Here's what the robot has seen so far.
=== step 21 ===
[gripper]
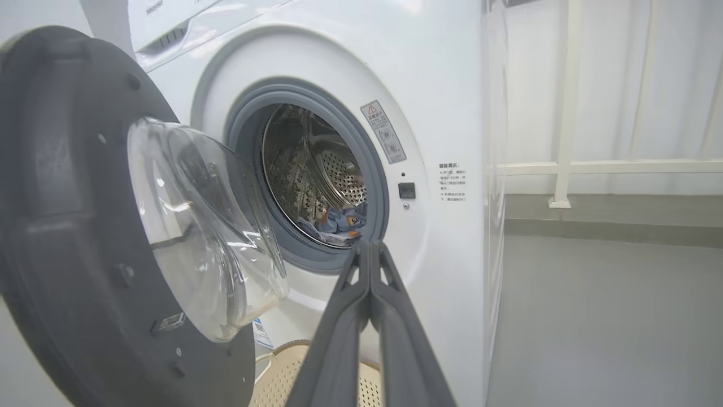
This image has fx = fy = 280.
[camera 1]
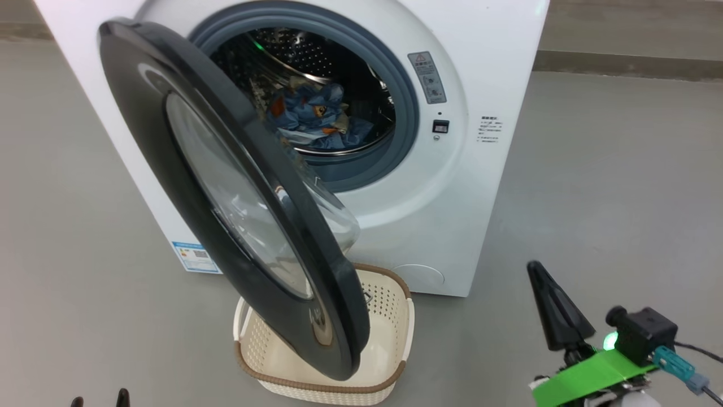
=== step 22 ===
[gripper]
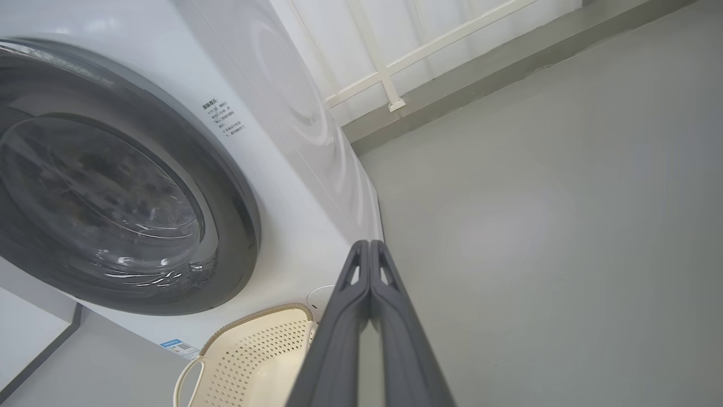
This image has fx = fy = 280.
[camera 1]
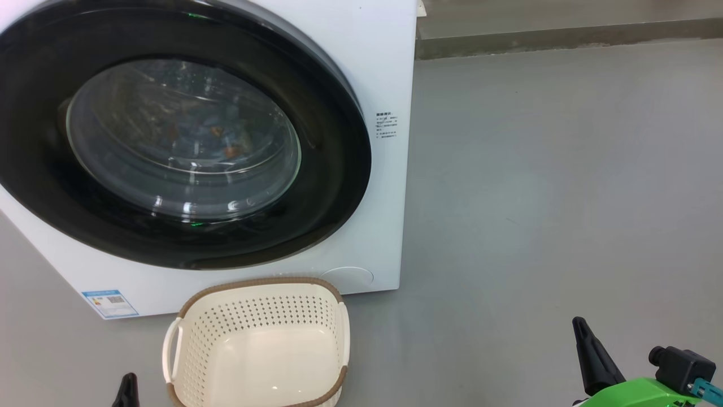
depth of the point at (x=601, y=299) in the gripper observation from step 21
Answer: Roughly 29.2 inches.
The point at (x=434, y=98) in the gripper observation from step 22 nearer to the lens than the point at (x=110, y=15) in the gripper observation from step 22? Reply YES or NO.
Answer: NO
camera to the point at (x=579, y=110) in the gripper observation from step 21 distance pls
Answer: I'd say 40.6 inches.
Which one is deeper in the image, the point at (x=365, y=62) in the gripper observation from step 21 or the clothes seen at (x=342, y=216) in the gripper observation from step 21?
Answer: That would be the clothes seen at (x=342, y=216) in the gripper observation from step 21.
